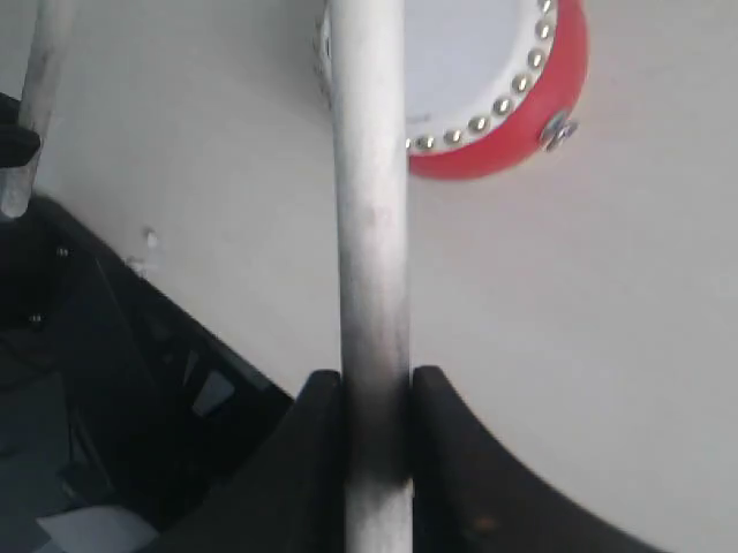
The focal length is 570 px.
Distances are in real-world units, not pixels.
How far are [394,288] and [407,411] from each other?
0.078 ft

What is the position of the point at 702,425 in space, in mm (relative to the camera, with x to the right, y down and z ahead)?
(177, 91, 303)

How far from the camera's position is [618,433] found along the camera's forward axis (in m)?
0.320

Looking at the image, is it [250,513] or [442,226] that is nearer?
[250,513]

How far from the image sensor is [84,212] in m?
0.529

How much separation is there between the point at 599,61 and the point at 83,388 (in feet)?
1.647

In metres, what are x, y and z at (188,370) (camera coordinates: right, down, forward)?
(-0.175, 0.115, 0.561)

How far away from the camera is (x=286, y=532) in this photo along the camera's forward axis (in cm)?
6.4

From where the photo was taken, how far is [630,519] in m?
0.317

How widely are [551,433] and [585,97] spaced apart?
199 millimetres

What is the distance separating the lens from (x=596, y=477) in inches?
12.78

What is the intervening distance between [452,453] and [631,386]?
0.274m

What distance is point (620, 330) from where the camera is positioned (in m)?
0.321

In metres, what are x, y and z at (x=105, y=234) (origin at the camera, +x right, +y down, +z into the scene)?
(-0.235, -0.018, 0.515)

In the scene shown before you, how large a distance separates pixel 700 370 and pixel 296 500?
29.9cm

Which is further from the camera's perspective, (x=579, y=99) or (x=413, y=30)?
(x=579, y=99)

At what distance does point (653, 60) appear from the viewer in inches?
12.66

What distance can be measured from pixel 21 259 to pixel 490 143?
407 mm

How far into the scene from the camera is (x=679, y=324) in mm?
309

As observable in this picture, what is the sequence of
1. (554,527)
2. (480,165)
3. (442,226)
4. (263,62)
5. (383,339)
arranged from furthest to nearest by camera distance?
1. (263,62)
2. (442,226)
3. (480,165)
4. (383,339)
5. (554,527)

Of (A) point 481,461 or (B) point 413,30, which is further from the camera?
(B) point 413,30

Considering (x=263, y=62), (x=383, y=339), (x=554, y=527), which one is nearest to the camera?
(x=554, y=527)

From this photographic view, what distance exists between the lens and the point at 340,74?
0.318ft
